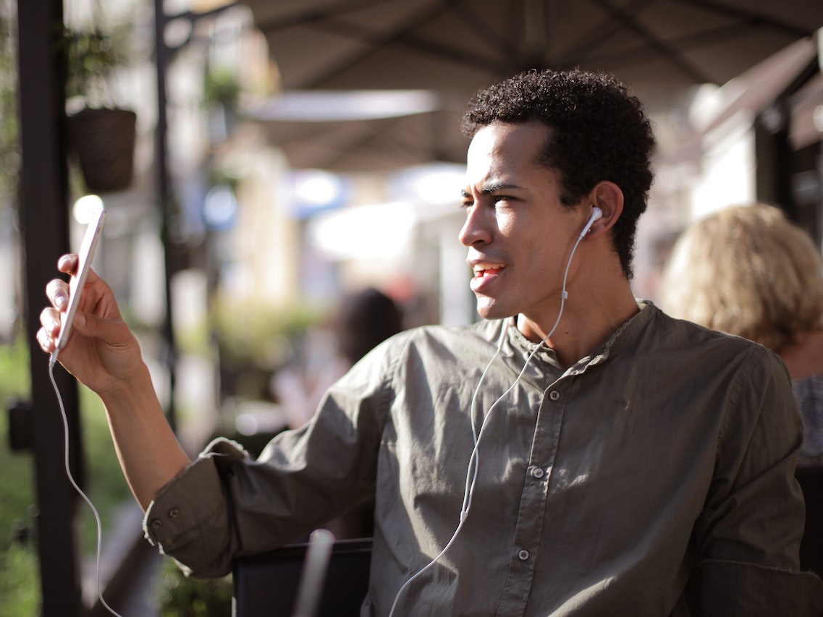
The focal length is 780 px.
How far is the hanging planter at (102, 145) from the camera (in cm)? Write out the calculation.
Edges: (102, 107), (101, 193)
Actual size: about 27.7 cm
Size in pixels = sqrt((102 - 101)^2 + (193 - 107)^2) = 86 px
Depth = focal length * actual size / size in pixels = 780 * 27.7 / 86 = 251.2 cm
